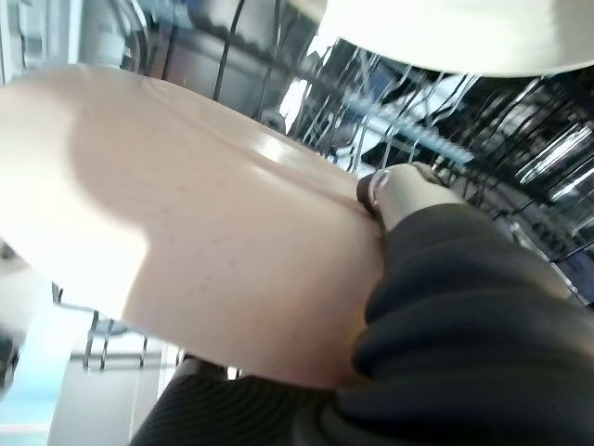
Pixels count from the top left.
distance between the spot at pixel (137, 239) and the plate located at (187, 224) (inches): 0.4
distance from the spot at pixel (189, 257) to the spot at pixel (255, 268) (inches): 0.6
camera-to-spot at pixel (137, 239) distance (inches): 2.6
depth at the plate located at (187, 224) (inches): 2.7
